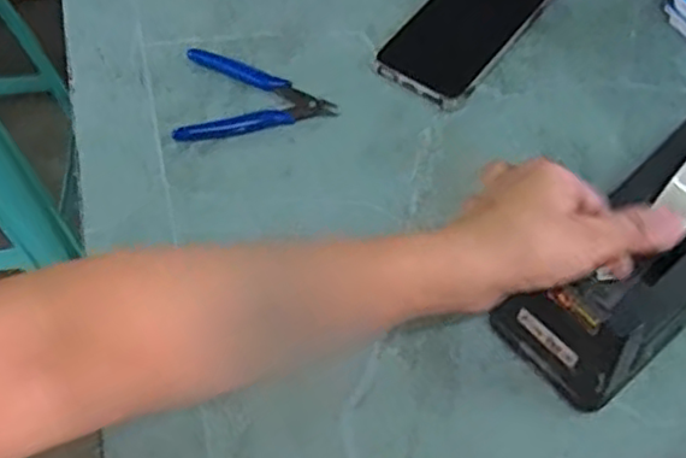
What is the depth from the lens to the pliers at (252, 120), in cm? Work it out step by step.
Opposite edges: (172, 138), (337, 110)
True span across the line of sight ≈ 13.0 cm
Span in pixels = sqrt((337 - 172)^2 + (138 - 110)^2) = 167 px
Focal length ≈ 760 px
Depth = focal length * true span / span in pixels = 760 * 13.0 / 167 = 59.2 cm
